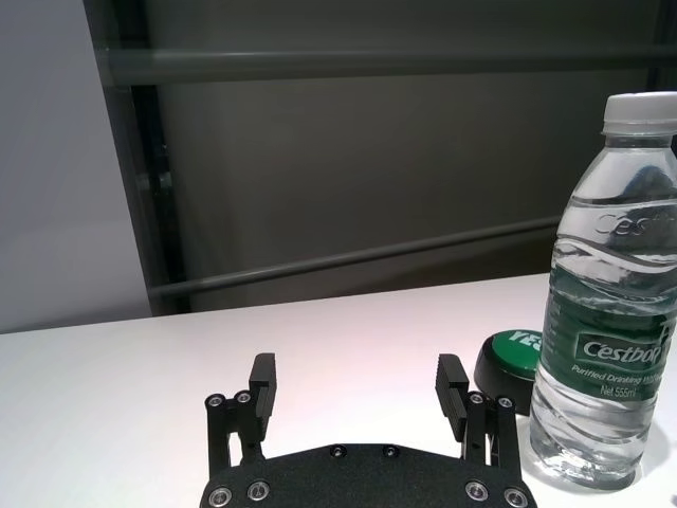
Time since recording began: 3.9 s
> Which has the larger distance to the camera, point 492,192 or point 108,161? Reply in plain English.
Point 492,192, it's more distant.
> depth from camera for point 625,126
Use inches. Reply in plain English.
7.9 inches, roughly.
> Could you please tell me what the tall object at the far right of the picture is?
A plastic water bottle
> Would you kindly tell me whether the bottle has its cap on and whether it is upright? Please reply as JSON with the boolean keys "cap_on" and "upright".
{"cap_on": true, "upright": true}
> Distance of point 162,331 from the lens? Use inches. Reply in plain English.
Roughly 17.5 inches from the viewpoint.
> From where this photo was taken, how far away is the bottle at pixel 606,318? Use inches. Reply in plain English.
It's 8.3 inches away.
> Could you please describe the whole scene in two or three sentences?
A black two-fingered gripper reaches in from the bottom edge over a plain white tabletop. On the right stand a clear plastic water bottle with a green label and, just behind it, a black button with a green top. Behind the table are a dark grey panel with horizontal bars and a pale grey surface on the left.
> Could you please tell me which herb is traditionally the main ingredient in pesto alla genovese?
Basil
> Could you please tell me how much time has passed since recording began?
3.9 s
